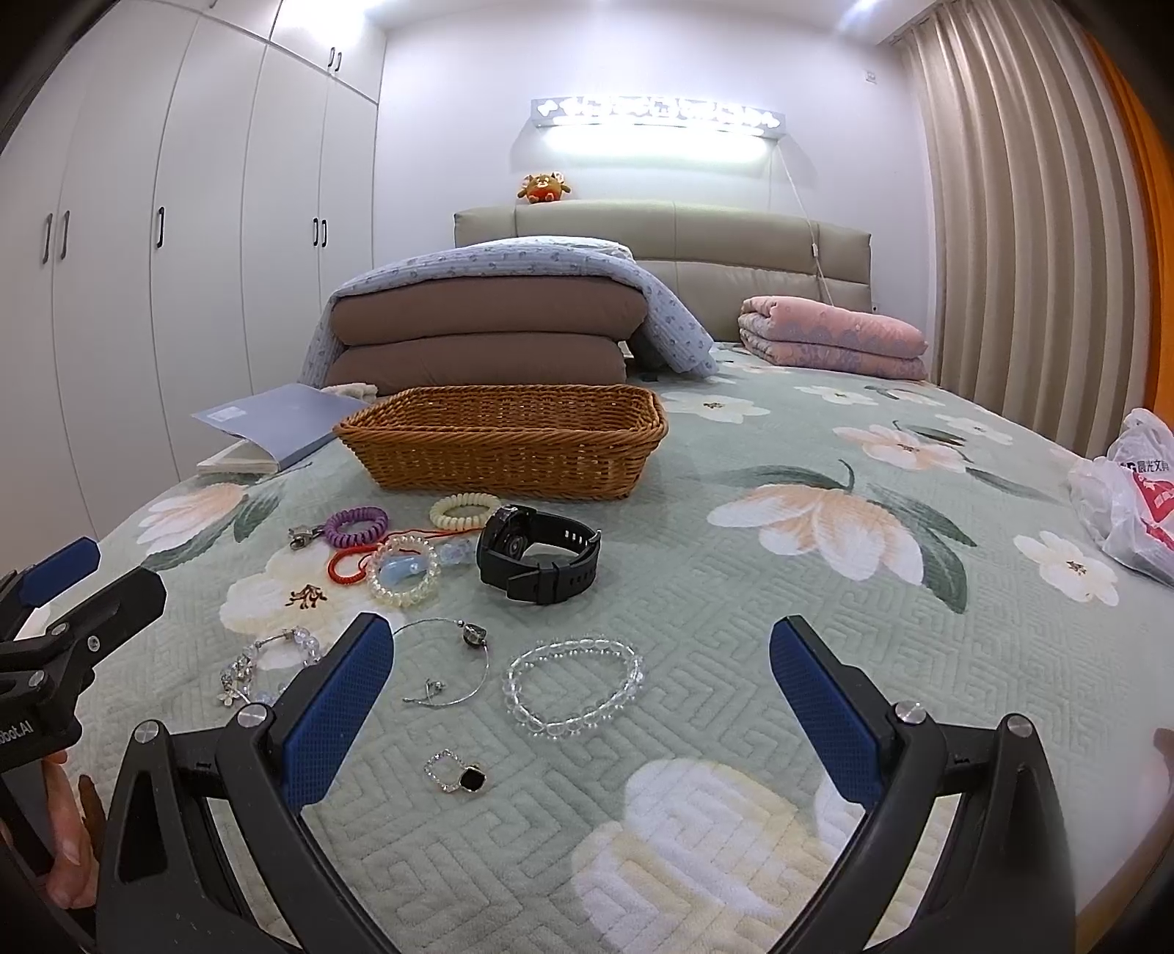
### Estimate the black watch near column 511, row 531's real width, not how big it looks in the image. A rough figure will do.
It measures about 7 centimetres.

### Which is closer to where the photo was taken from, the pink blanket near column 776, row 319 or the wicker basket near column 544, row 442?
It's the wicker basket.

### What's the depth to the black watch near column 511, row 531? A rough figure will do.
Depth: 26 centimetres.

